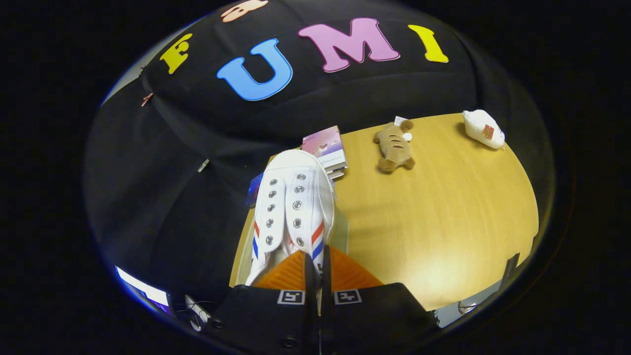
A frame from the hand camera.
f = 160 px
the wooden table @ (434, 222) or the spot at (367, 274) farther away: the wooden table @ (434, 222)
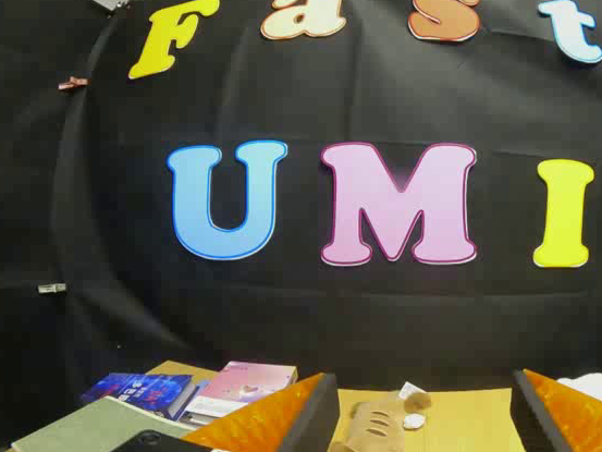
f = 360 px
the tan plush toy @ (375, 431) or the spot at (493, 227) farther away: the spot at (493, 227)
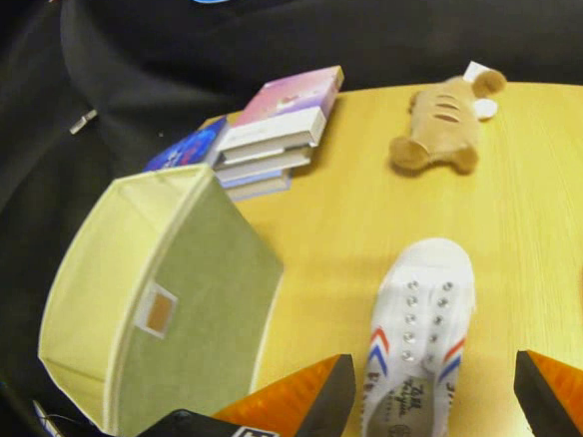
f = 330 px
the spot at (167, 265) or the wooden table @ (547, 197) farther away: the wooden table @ (547, 197)
